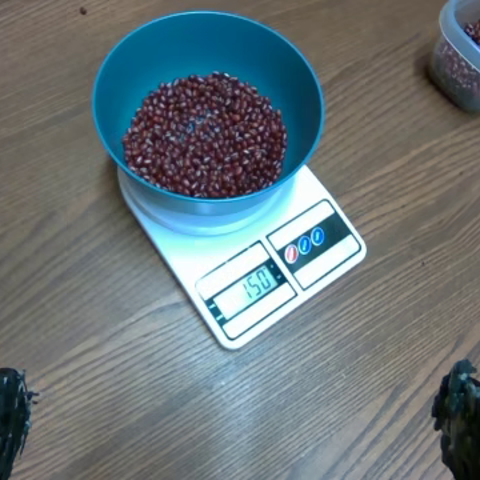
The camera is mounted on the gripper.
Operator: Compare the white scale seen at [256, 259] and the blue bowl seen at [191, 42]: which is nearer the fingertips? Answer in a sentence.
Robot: It's the white scale.
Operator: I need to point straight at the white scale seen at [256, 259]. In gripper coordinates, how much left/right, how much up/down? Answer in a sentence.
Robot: Shift 1.5 cm right and 9.8 cm down.
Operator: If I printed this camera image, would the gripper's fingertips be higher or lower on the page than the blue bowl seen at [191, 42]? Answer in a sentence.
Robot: In the camera image, the gripper's fingertips appear lower than the blue bowl seen at [191, 42].
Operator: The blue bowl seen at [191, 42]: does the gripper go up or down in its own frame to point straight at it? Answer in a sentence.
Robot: Go up.
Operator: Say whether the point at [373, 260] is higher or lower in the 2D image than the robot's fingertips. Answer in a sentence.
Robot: In the 2D image, the point at [373, 260] appears higher than the robot's fingertips.
